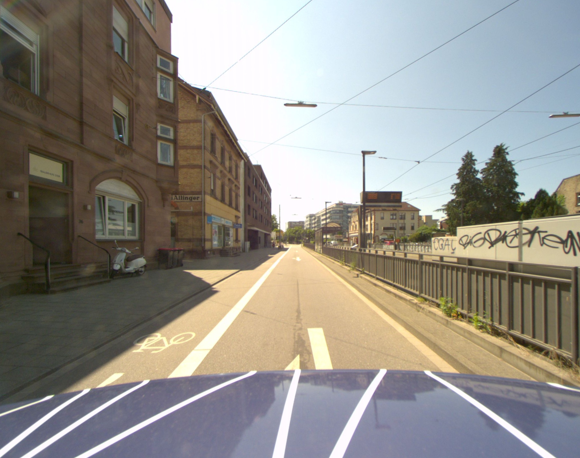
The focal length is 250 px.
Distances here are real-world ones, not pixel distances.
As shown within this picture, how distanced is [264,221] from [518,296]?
179 feet

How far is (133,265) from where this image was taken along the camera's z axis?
9.93 metres

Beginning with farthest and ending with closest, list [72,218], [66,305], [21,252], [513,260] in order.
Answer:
[72,218], [21,252], [66,305], [513,260]

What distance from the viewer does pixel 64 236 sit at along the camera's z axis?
324 inches

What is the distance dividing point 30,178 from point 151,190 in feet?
18.3

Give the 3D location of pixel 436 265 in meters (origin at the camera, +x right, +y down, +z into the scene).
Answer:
(2.57, 0.64, 4.29)

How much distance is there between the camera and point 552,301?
7.60 feet

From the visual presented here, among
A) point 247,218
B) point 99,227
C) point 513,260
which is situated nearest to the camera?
point 513,260

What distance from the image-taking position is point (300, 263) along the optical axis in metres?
17.8

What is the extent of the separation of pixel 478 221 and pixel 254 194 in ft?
119

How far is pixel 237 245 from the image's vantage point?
3149cm

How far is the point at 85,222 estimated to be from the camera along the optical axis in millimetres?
8902

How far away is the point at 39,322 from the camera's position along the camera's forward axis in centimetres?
503

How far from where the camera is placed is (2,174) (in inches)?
256

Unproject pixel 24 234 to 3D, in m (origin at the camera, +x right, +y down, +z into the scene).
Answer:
(-6.98, 0.17, 6.91)

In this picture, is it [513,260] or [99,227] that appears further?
[99,227]

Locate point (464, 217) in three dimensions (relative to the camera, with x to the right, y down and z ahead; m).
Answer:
(26.96, -1.65, 38.30)

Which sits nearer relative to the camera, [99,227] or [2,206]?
[2,206]

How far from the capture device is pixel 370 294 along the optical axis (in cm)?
686

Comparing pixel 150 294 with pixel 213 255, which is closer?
pixel 150 294

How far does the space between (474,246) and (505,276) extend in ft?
2.31

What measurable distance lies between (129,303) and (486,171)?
50464 millimetres

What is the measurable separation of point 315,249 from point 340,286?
2334 centimetres
